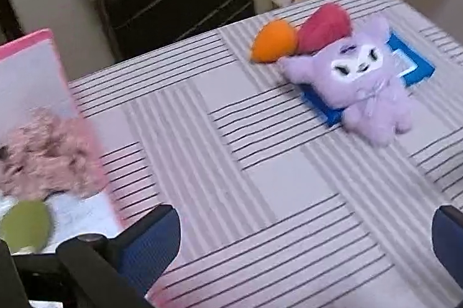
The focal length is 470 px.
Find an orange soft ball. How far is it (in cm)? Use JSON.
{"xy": [272, 42], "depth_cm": 46.6}
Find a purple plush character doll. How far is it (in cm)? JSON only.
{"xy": [362, 87], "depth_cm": 39.1}
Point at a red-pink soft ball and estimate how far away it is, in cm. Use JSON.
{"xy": [325, 27], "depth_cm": 45.3}
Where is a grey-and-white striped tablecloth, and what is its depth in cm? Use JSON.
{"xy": [272, 168], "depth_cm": 38.2}
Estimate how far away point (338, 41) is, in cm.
41.8
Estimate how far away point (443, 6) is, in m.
1.212
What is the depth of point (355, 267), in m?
0.313
